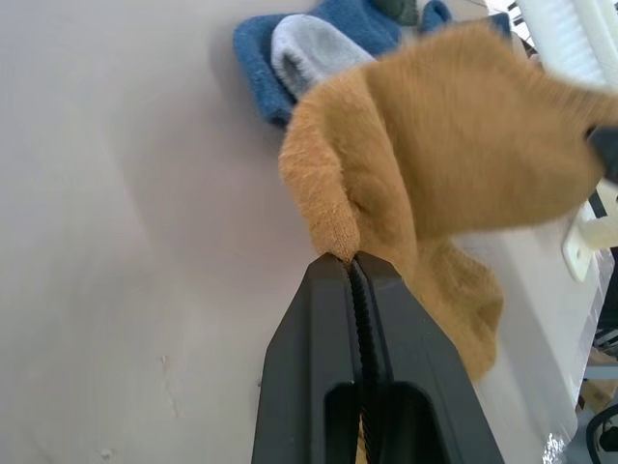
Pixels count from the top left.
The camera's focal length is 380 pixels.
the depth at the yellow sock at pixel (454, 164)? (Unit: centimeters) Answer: Depth: 14.6 cm.
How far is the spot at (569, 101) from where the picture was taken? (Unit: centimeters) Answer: The spot at (569, 101) sits about 14.9 cm away.
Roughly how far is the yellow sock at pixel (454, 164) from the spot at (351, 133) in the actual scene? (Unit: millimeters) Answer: Straight line: 55 mm.
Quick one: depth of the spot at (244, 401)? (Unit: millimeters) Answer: About 128 mm.
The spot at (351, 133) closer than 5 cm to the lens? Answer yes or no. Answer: No
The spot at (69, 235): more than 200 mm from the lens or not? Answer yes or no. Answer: No
